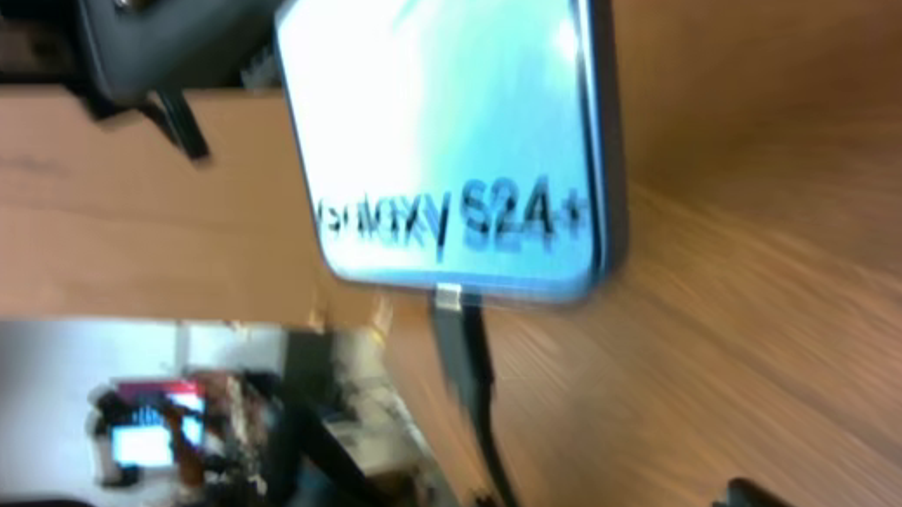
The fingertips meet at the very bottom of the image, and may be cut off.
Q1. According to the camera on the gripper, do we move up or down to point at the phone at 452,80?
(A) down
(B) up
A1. B

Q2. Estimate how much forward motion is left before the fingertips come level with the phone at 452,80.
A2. 1.9 cm

